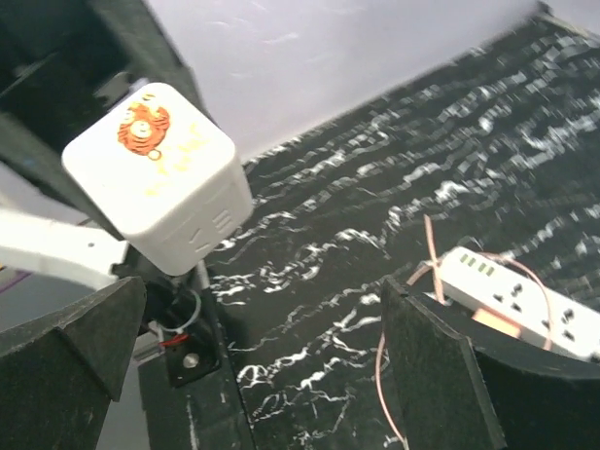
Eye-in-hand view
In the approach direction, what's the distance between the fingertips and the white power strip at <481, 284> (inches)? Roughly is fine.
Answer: Approx. 6 inches.
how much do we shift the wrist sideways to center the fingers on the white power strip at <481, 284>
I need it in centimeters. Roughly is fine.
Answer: It comes to 22 centimeters right.
